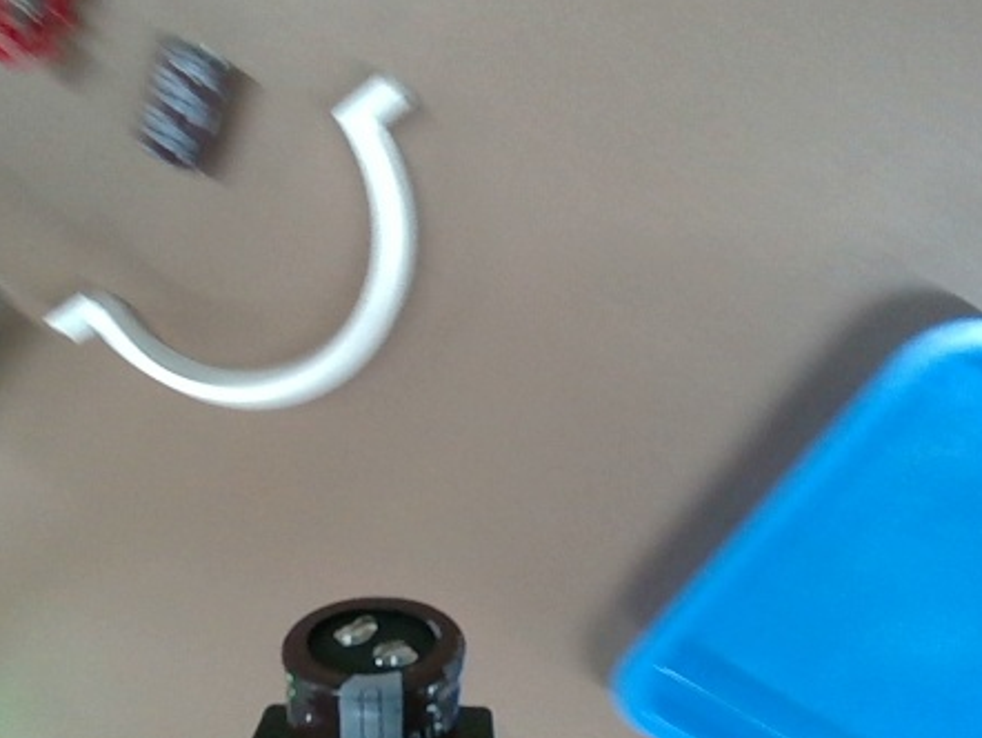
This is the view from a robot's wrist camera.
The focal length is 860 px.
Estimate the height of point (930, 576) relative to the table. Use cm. about 0.0 cm
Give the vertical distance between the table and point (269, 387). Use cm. about 2.5 cm
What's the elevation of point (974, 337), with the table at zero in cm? about 3.3 cm
